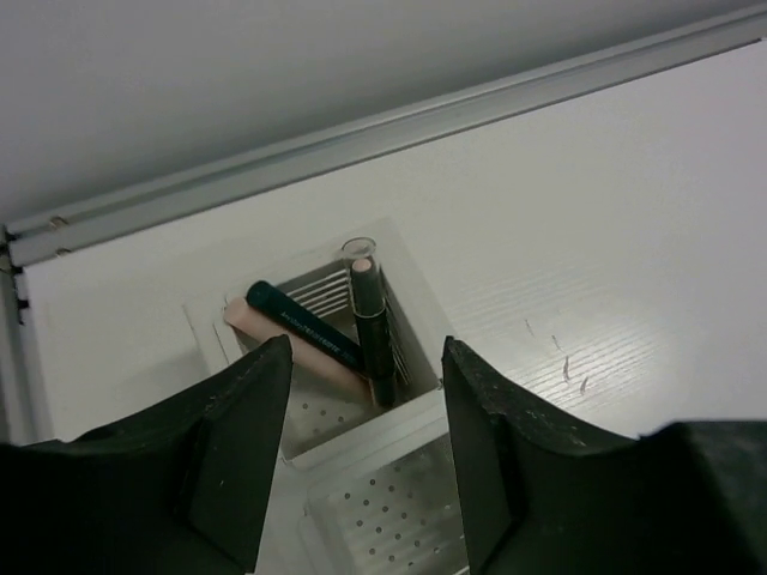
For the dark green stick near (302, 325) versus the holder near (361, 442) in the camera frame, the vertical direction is up.
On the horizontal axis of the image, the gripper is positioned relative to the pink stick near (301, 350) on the right.
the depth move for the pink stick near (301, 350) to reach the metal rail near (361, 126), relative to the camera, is farther
